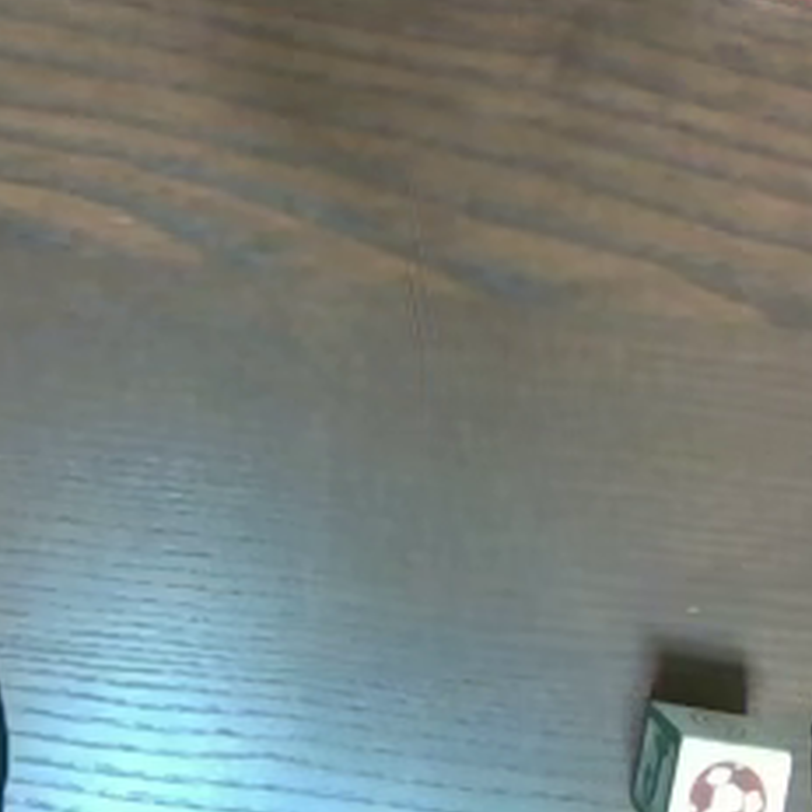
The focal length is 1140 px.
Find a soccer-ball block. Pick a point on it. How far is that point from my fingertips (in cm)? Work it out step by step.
Where the fingertips would meet: pixel (403, 705), depth: about 9.5 cm
Soccer-ball block: pixel (712, 757), depth: about 28.9 cm
Ahead = object depth - fingertip depth = 28.9 - 9.5 = 19.4 cm
Right of the fingertips: about 7.7 cm
Down from the fingertips: about 8.2 cm
Distance = sqrt(ahead^2 + right^2 + down^2) = sqrt(19.4^2 + 7.7^2 + 8.2^2) = 22.4 cm
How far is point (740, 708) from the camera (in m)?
0.324
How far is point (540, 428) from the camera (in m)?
0.320
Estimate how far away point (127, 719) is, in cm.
30.4
